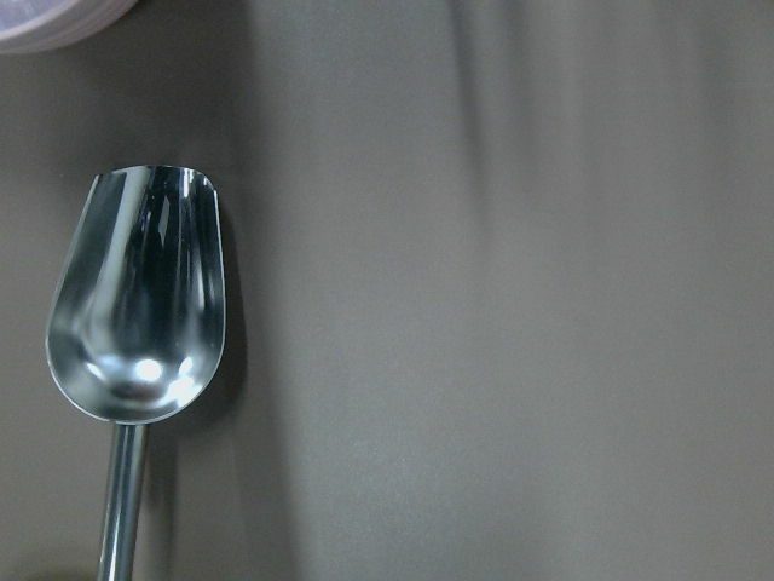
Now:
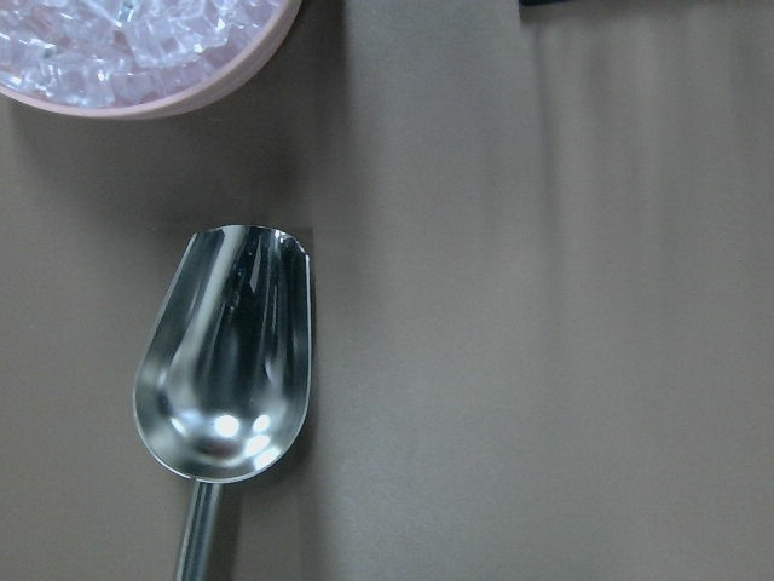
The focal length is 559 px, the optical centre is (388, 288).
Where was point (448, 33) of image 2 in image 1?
out of view
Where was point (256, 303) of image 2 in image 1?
[169, 244]
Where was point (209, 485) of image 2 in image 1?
[131, 428]
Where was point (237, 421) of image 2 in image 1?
[159, 364]
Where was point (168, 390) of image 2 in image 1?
[83, 337]
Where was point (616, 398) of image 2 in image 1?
[543, 320]
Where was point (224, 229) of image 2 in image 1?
[128, 170]
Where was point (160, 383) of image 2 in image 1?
[74, 330]
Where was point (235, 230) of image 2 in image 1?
[140, 172]
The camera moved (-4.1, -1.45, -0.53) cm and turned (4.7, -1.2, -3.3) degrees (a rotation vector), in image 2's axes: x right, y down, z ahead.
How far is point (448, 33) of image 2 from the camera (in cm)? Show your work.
Same point in image 1: out of view, so can't triangulate
Depth by eye ≈ 34.4 cm
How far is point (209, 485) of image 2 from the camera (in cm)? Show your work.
Same point in image 1: (131, 428)
Lens distortion: small
Without the rotation = (131, 428) rotated by (-4.7, 1.2, 3.3) degrees = (130, 461)
Shift in x = 130 - 209 = -79 px
Pixels from centre = 130 - 388 = -258 px
Depth = (focal length · move right - pixels from centre · move ahead) / shift = (559 · (-4.1) - (-258) · (-0.53)) / (-79) = (-2291.9 - 136.74) / (-79) = -2428.64 / (-79) = 30.7 cm
